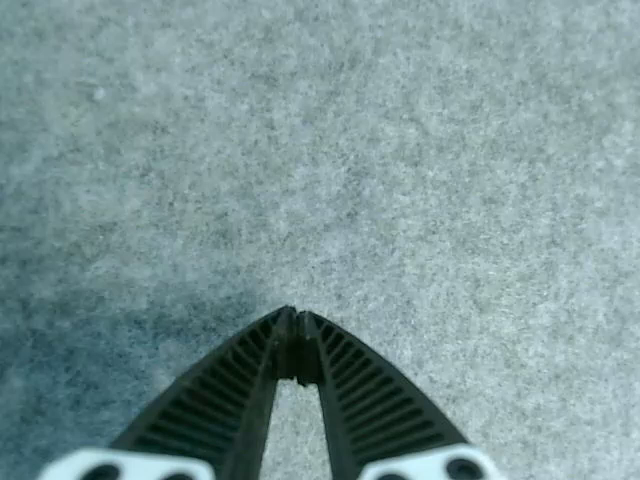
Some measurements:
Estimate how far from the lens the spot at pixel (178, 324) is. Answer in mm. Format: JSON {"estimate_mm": 135}
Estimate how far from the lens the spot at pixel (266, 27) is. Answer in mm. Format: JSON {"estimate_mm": 153}
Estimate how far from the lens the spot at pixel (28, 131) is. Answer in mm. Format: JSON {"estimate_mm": 136}
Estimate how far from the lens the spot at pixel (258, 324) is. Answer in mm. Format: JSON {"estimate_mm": 116}
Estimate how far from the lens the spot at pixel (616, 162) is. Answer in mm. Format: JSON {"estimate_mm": 168}
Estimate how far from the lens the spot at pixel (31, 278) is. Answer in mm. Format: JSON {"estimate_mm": 131}
